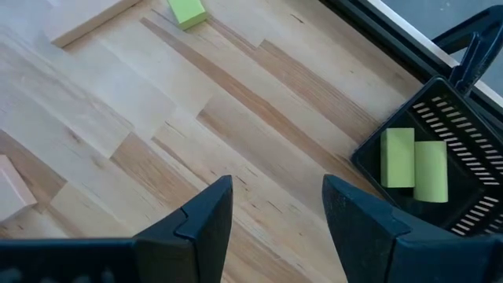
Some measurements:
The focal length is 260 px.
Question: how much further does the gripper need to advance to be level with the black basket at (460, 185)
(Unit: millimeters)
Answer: About 147 mm.

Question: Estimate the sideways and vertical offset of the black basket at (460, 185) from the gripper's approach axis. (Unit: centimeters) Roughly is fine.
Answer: You'd move 21 cm to the right and 8 cm down.

